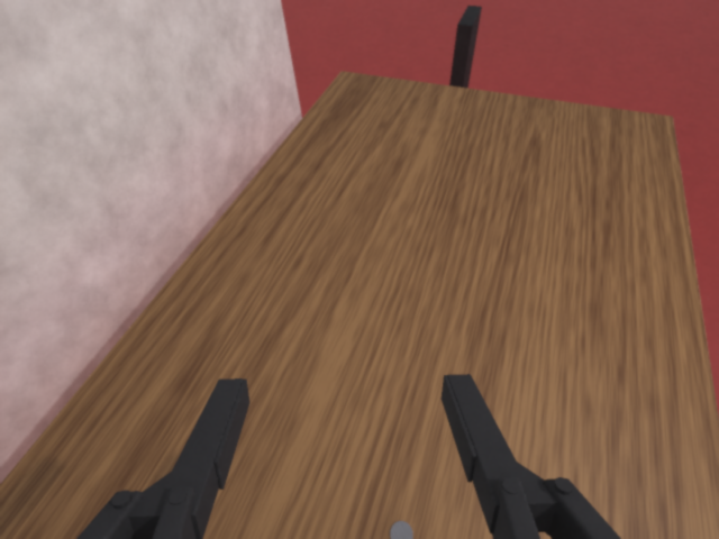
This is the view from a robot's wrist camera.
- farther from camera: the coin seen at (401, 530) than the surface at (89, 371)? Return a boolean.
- False
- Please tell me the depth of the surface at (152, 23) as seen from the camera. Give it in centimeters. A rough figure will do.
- Approx. 55 centimeters.
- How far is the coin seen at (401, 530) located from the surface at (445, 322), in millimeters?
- Approx. 218 millimeters.
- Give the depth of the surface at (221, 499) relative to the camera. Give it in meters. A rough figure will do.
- Approx. 0.37 meters.
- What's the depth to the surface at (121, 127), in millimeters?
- Approx. 552 millimeters.
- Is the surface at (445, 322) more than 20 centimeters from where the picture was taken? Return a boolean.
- True
